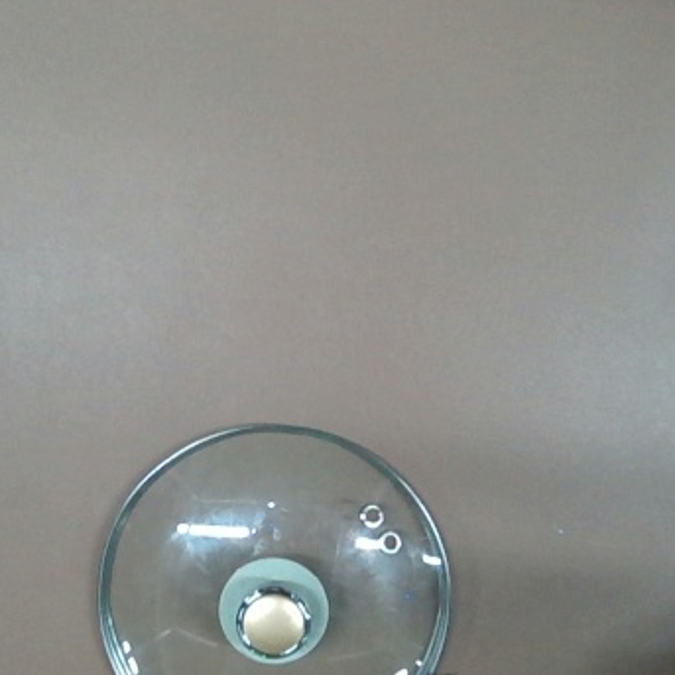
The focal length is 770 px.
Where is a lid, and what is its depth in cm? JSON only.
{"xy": [274, 601], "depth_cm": 46.7}
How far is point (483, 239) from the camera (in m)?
0.51
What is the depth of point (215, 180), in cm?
51.0
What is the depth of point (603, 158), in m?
0.50
